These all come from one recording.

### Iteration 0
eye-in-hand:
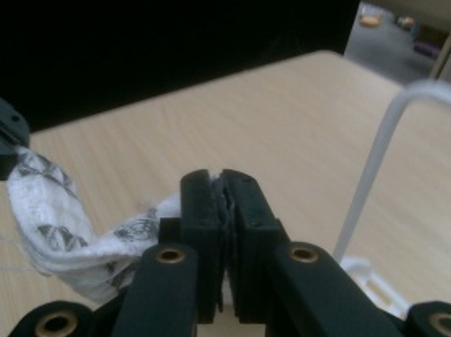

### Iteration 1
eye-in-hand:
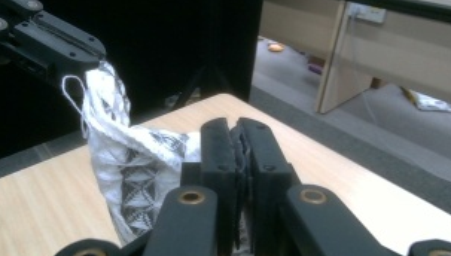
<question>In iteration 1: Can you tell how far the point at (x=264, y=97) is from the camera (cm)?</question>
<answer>Roughly 209.0 cm.</answer>
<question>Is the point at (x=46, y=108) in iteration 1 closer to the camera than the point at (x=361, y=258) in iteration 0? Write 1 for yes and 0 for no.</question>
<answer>0</answer>
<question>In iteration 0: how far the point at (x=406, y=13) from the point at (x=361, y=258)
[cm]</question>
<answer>Roughly 167.8 cm.</answer>
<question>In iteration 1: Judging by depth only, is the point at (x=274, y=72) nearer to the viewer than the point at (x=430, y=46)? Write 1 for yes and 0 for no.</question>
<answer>0</answer>
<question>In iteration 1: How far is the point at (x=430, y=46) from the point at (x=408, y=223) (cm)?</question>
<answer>Roughly 123.8 cm.</answer>
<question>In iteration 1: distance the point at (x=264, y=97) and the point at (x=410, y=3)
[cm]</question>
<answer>Roughly 104.8 cm.</answer>
